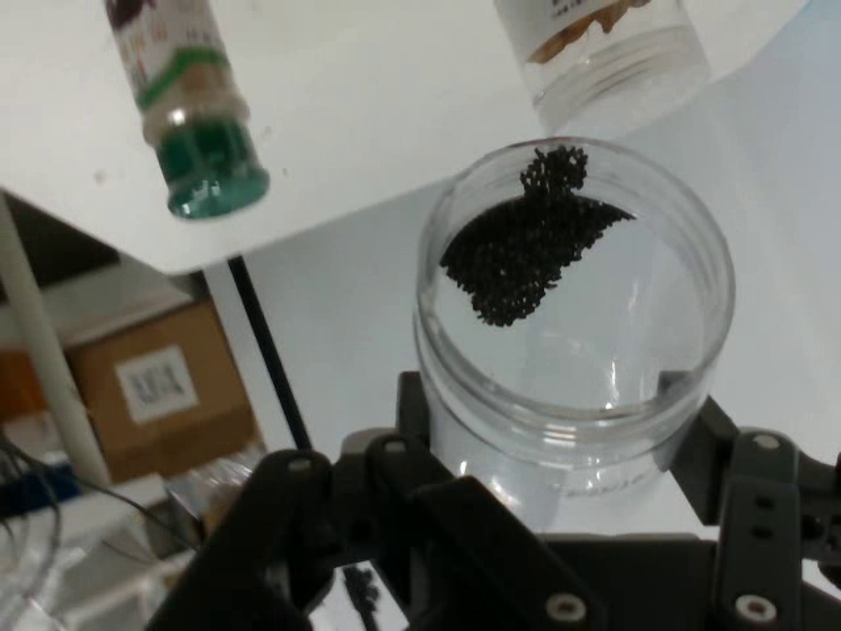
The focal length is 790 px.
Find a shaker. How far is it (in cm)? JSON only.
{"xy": [192, 104], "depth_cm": 27.1}
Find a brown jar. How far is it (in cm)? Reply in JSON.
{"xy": [606, 46], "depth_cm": 27.5}
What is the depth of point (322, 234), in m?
1.062
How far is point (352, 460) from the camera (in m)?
0.150
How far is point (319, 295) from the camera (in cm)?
106.5
